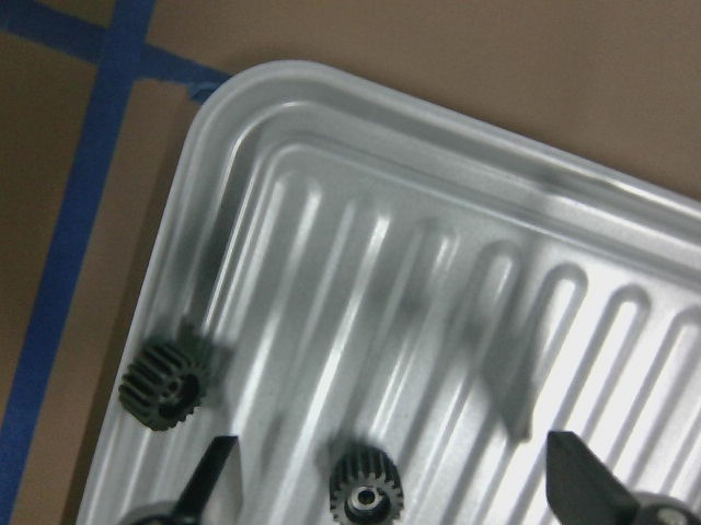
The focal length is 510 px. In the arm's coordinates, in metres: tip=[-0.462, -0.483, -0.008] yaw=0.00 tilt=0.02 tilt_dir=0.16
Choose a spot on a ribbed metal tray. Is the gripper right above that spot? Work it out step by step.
Ribbed metal tray: pixel (412, 279)
Spot straight below the gripper: (390, 445)
Offset right in the image ≈ 0.007 m
Offset up in the image ≈ 0.054 m
Image right, in the arm's axes = (cos(yaw), sin(yaw)) = (cos(0.00), sin(0.00)) = (1.000, 0.000)
Image up, in the arm's axes = (-sin(yaw), cos(yaw)) = (0.000, 1.000)
Move = offset right × image right + offset up × image up = 0.007 × (1.000, 0.000) + 0.054 × (0.000, 1.000) = (0.007, 0.054) m
Target = tip + move = (-0.462, -0.483) + (0.007, 0.054) = (-0.455, -0.429) m
Distance to move = √(0.007² + 0.054²) = 0.054 m
Lined up (within 0.02 m)? 0.054 ≥ 0.02, so no
